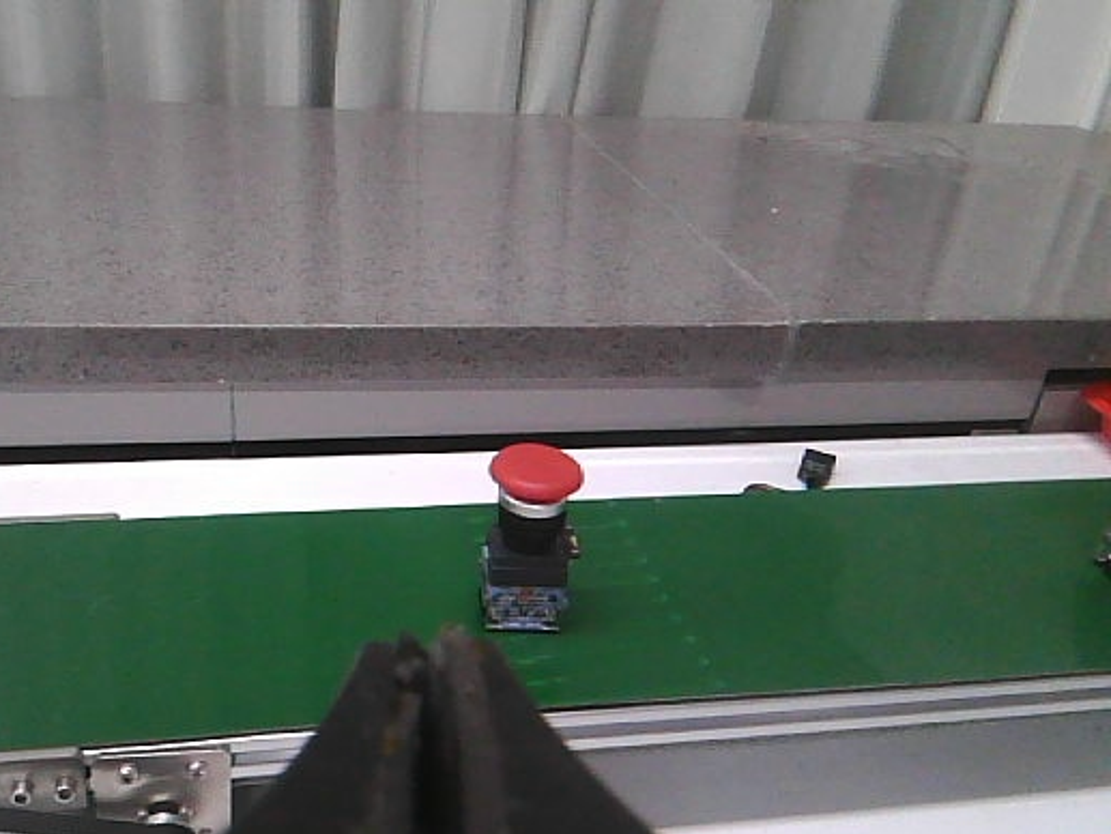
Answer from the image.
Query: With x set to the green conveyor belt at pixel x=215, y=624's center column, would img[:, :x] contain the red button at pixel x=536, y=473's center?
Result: no
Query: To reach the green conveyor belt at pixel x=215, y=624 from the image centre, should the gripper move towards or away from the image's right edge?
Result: away from
